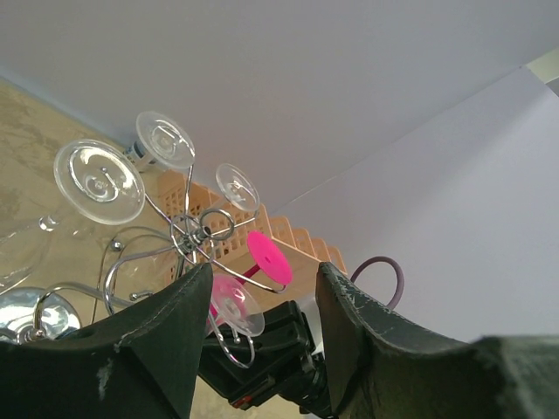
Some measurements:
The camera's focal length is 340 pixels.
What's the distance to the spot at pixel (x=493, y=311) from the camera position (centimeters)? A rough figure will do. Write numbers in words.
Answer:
seventy-nine centimetres
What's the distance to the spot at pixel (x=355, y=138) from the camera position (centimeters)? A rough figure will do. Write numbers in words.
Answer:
one hundred one centimetres
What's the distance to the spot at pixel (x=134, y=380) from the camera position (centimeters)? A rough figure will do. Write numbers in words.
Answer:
seven centimetres
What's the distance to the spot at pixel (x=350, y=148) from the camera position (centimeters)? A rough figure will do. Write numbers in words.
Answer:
one hundred four centimetres
